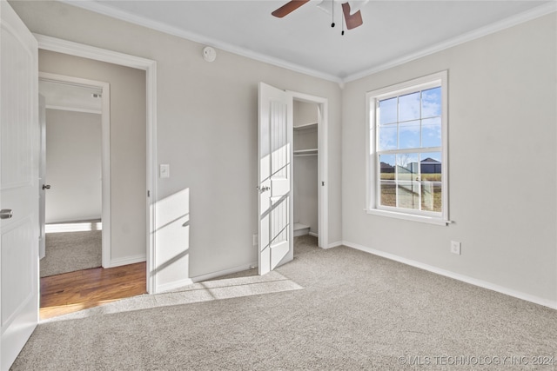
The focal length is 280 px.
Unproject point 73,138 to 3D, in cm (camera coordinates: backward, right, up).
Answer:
(-597, -441, 101)

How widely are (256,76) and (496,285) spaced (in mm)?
3282

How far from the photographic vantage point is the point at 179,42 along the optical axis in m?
2.69

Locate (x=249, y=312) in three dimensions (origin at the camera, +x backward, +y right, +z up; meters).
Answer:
(-2.24, -0.23, -1.02)

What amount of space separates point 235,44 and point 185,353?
112 inches

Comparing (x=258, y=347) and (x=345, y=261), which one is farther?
(x=345, y=261)

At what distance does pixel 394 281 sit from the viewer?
2.84 meters

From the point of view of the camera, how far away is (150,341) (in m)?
1.86

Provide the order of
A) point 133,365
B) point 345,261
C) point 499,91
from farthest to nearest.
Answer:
1. point 345,261
2. point 499,91
3. point 133,365

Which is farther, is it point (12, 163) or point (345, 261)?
point (345, 261)

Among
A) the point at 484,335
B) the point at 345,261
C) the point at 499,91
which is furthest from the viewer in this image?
the point at 345,261

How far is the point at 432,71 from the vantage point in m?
3.12

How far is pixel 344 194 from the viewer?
4.16 meters

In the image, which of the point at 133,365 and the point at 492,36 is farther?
the point at 492,36

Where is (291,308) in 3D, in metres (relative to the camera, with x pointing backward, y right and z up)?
(-2.31, 0.11, -1.02)

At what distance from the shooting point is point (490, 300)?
2.45 metres

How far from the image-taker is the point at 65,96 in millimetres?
5031

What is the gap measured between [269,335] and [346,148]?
2894 mm

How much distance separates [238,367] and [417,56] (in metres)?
3.53

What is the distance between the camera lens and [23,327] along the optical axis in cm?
179

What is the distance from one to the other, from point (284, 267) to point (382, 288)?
1.12 m

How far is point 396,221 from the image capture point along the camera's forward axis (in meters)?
3.51

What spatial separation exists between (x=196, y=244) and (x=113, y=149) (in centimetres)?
168
